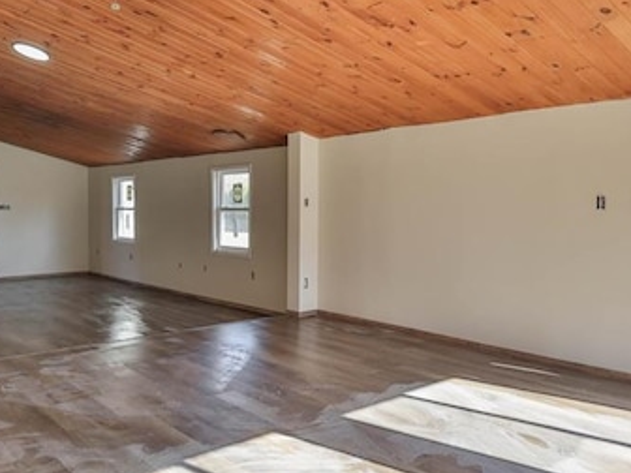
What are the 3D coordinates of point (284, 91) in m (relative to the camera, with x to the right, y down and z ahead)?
(-0.27, -1.33, 5.13)

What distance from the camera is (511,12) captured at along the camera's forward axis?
3152mm

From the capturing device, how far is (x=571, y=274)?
4501mm

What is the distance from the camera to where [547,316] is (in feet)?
15.3

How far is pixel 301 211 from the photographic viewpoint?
6565mm

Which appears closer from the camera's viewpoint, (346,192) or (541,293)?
(541,293)

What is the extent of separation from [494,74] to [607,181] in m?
1.21

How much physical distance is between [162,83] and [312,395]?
3.21 metres

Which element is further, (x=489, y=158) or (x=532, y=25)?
(x=489, y=158)

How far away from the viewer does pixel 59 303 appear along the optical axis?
307 inches

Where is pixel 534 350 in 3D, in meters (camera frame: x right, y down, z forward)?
(1.85, 0.95, 4.78)

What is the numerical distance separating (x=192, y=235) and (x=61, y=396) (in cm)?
463

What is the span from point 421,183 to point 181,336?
2.84 meters

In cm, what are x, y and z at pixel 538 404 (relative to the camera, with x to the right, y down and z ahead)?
(146, 109, 372)

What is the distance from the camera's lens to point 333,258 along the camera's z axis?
663cm

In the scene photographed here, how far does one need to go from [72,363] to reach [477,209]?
371 centimetres

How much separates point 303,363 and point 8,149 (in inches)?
299

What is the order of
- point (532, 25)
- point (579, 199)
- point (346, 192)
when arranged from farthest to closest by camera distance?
point (346, 192), point (579, 199), point (532, 25)

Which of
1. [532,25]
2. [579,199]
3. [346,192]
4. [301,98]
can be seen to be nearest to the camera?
[532,25]

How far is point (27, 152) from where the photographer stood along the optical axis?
9.99 meters

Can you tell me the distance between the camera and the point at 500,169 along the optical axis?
4937 mm

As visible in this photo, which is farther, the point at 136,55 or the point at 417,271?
the point at 417,271

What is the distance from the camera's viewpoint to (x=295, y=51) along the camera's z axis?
4188 millimetres
